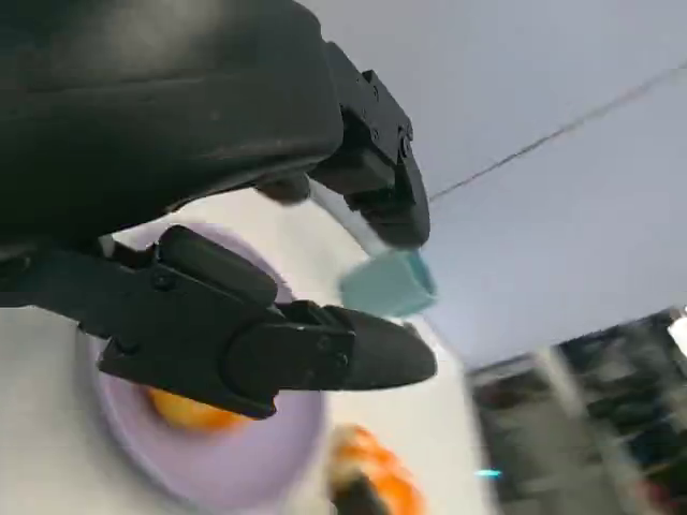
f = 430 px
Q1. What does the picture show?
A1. A black robot gripper is held above a blurry white surface with a purple dish, a teal object and some orange items on it.

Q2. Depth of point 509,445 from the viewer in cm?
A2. 222.4 cm.

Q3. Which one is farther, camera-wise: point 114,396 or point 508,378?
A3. Point 508,378.

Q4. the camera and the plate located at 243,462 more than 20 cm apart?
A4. Yes.

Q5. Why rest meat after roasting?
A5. Resting lets the juices settle back into the meat, so it stays moist when cut.

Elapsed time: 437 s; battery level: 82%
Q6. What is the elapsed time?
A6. The elapsed time is 437 s.

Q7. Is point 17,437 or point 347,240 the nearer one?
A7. Point 17,437.

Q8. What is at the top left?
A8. It is part of a black robot gripper.

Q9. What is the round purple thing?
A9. It is a plate or shallow bowl.

